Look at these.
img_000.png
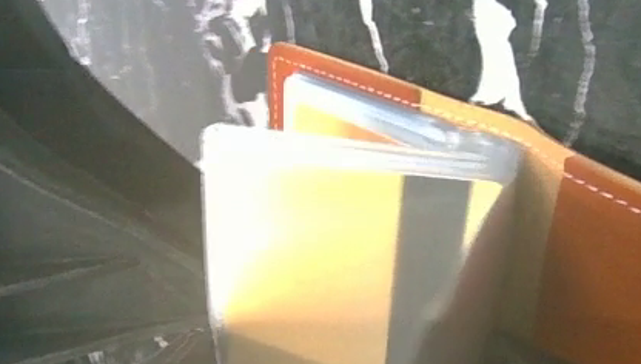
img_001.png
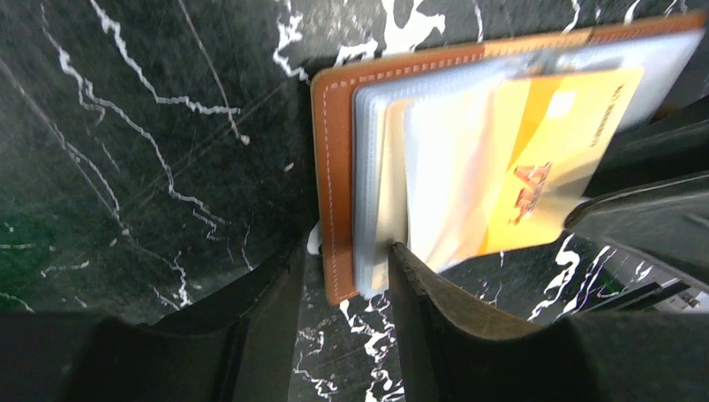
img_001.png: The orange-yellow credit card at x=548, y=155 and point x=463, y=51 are 57 mm apart.
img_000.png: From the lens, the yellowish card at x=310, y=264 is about 121 mm away.
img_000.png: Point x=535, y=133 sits 126 mm from the camera.
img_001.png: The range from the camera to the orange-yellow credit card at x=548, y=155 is 147 mm.
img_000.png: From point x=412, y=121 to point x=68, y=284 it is 98 mm.
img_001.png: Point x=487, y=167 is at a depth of 141 mm.
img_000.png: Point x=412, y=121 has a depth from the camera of 140 mm.
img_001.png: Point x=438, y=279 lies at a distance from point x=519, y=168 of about 69 mm.
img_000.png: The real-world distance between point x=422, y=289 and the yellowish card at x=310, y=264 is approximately 21 mm.
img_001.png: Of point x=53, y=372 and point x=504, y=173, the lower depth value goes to point x=53, y=372.
